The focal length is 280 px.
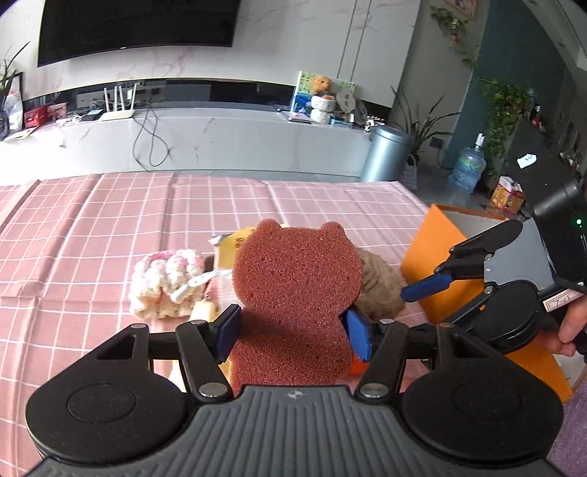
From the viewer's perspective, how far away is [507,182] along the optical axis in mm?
1981

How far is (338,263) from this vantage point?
5.35 inches

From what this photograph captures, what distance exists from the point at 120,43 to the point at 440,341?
1.642 m

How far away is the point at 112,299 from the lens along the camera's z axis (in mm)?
246

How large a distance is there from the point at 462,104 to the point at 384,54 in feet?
3.074

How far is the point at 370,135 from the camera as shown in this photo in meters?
1.489

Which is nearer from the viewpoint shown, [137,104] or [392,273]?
[392,273]

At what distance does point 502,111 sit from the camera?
1745mm

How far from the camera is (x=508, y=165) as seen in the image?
6.465ft

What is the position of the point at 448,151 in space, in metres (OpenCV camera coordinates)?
(1.390, -0.855, 2.094)

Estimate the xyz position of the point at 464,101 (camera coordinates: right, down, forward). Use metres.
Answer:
(1.453, -1.239, 1.782)

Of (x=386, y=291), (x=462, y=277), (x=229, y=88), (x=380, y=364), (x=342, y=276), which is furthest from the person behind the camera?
(x=229, y=88)

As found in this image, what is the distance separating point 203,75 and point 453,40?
1851 millimetres

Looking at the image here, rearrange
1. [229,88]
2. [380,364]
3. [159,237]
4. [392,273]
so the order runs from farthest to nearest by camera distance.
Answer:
[229,88], [159,237], [392,273], [380,364]

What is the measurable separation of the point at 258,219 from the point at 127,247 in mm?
200

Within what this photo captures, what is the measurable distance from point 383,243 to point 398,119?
1744mm

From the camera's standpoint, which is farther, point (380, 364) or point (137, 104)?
point (137, 104)

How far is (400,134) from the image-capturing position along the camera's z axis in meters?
1.394

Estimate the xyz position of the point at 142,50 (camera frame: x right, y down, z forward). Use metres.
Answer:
(-0.832, -1.066, 1.031)

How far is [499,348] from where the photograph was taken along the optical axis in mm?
116

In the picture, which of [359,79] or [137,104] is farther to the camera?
[359,79]

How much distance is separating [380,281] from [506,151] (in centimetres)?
264.1

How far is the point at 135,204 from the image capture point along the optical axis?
0.388 m
